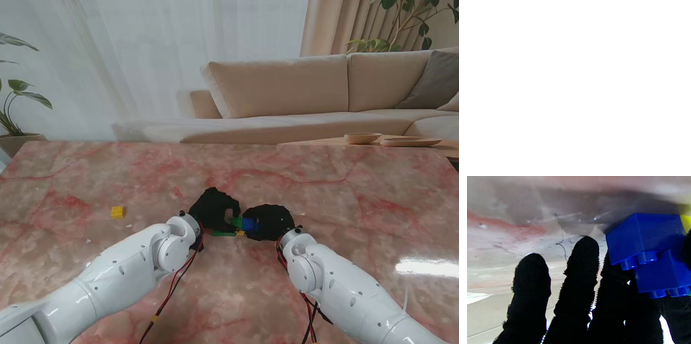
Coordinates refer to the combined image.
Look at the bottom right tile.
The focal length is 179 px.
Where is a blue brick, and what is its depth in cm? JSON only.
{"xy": [645, 234], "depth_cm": 8.1}
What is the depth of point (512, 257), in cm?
12.4
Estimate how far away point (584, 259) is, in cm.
9.8
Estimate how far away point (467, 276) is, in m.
0.161
